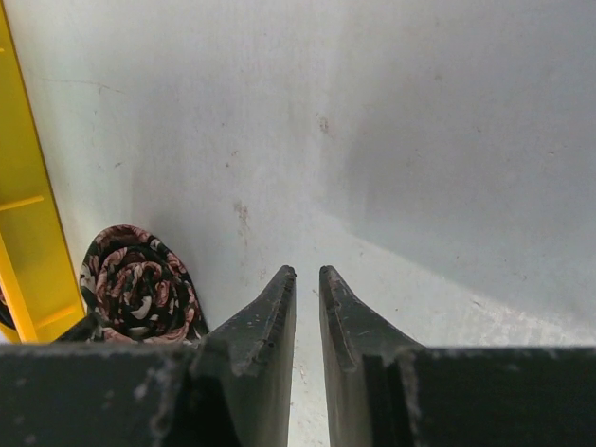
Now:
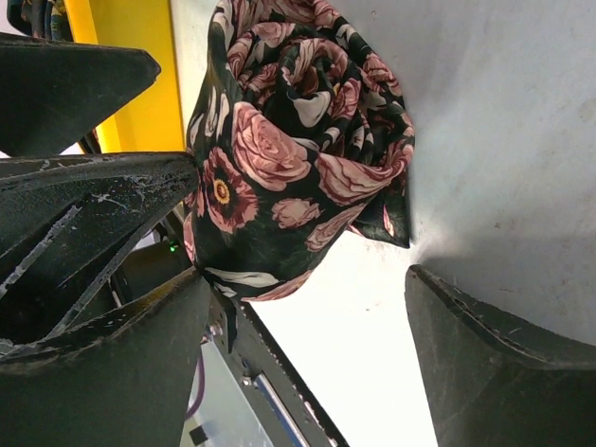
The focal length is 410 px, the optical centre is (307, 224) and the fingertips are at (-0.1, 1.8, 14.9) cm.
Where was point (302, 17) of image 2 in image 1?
[129, 237]
